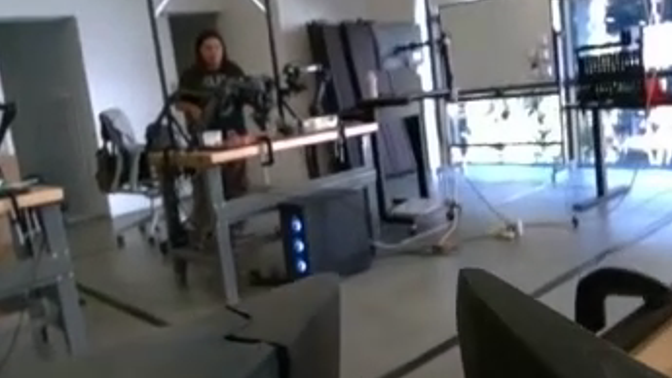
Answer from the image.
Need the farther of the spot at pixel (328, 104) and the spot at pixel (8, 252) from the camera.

The spot at pixel (328, 104) is more distant.

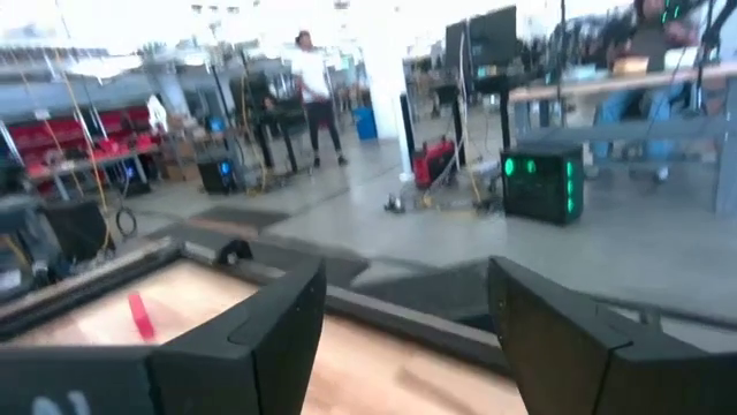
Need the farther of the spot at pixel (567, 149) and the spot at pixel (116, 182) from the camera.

The spot at pixel (116, 182) is more distant.

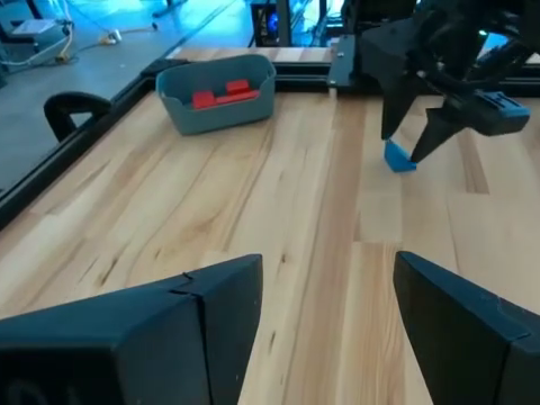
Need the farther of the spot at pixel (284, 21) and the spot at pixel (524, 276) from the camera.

The spot at pixel (284, 21) is more distant.

